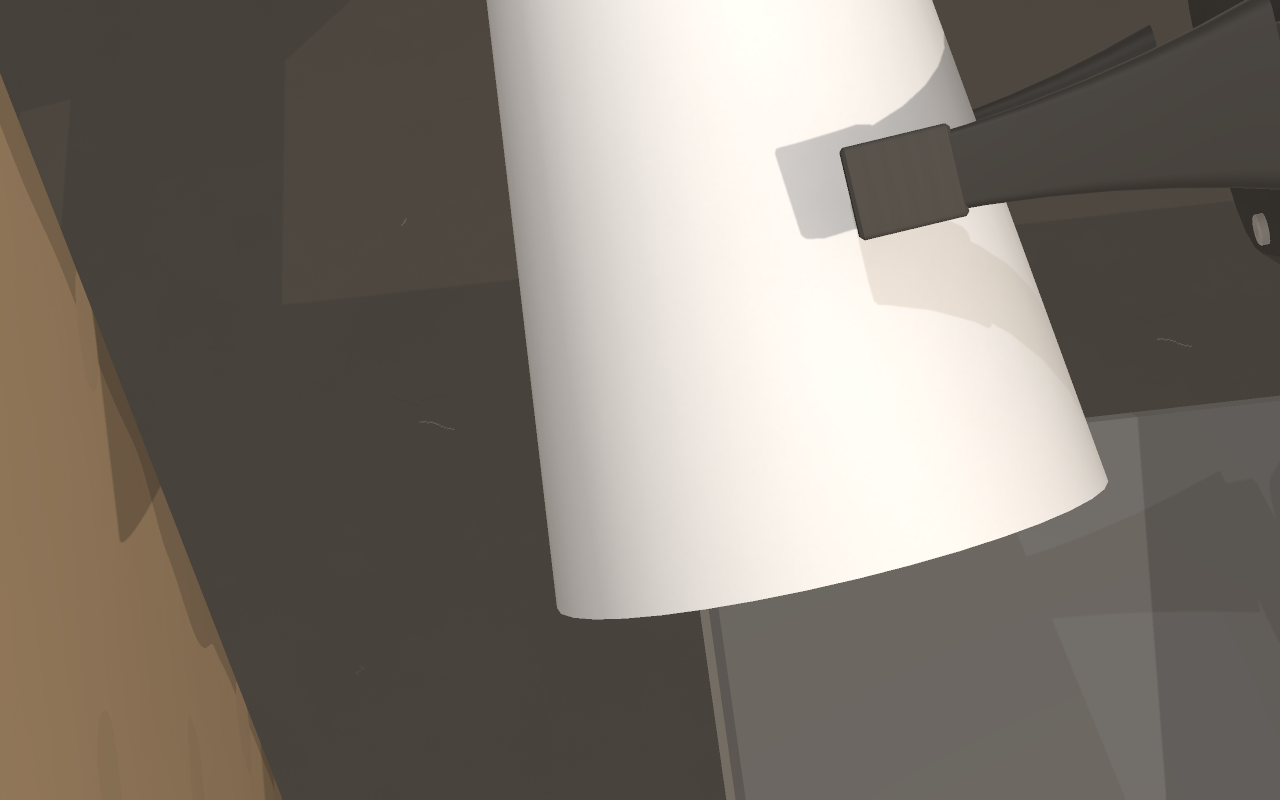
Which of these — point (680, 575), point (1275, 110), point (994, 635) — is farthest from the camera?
point (994, 635)

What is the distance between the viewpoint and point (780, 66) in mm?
414

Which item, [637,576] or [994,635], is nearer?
[637,576]

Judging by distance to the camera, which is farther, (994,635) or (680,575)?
(994,635)

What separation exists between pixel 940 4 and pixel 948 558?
88.6 cm

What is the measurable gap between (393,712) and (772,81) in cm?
96.5

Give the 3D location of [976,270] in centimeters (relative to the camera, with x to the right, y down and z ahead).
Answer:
(4.8, -1.8, 42.4)

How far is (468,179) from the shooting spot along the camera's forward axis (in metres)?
1.455

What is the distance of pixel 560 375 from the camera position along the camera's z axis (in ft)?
1.416

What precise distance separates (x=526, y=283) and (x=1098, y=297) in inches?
40.28

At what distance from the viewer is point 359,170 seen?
1.456 metres

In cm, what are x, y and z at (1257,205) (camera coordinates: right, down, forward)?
(9.7, -3.1, 46.7)

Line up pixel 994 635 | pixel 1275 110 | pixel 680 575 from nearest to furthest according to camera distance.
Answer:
1. pixel 1275 110
2. pixel 680 575
3. pixel 994 635

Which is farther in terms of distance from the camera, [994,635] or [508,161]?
[994,635]

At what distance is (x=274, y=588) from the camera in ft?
4.506

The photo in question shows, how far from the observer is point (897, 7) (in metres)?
0.426

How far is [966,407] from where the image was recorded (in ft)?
1.368

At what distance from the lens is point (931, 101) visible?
1.399 ft

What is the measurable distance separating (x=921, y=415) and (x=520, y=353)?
1011 mm

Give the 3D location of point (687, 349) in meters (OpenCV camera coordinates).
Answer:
(0.007, -0.007, 0.415)

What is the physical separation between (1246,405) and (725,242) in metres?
0.275

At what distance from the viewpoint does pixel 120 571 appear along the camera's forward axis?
1.855 ft

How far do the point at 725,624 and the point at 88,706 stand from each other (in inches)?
6.96
